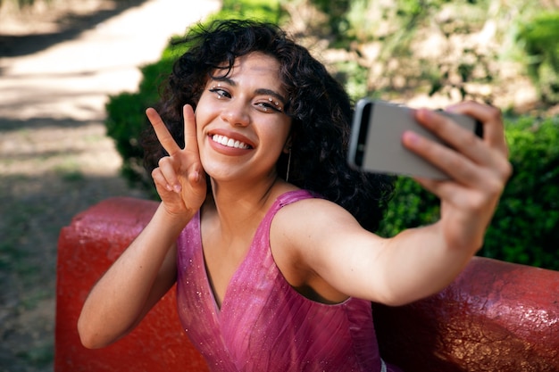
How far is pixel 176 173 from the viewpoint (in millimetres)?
1999

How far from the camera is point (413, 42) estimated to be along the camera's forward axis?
28.5 feet

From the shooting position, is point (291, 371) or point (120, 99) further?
point (120, 99)

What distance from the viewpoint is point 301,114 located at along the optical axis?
6.77 ft

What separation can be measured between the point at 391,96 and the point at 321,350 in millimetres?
8095

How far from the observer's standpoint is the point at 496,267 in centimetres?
229

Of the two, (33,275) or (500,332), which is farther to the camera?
(33,275)

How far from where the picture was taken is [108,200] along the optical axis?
9.78ft

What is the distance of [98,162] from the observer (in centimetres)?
802

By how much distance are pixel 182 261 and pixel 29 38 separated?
1485 cm

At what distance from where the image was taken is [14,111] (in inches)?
385

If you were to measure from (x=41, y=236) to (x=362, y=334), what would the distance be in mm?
4452

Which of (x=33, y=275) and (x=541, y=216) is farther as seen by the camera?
(x=33, y=275)

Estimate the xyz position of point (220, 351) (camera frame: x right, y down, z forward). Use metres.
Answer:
(-0.20, 0.55, 2.15)

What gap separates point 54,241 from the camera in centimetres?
571

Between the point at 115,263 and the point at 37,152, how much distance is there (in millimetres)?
6475

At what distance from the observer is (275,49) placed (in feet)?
7.04

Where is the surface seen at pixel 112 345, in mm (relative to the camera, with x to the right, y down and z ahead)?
(-763, 728, 2939)

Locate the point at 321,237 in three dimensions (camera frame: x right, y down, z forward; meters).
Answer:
(0.11, 0.13, 1.68)

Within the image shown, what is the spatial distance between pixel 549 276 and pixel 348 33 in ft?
14.5

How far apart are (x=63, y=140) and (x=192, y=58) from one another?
272 inches

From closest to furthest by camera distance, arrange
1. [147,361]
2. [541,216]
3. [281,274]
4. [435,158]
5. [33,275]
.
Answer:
[435,158] → [281,274] → [147,361] → [541,216] → [33,275]

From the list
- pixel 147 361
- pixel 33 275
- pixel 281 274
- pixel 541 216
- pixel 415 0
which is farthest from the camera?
pixel 415 0
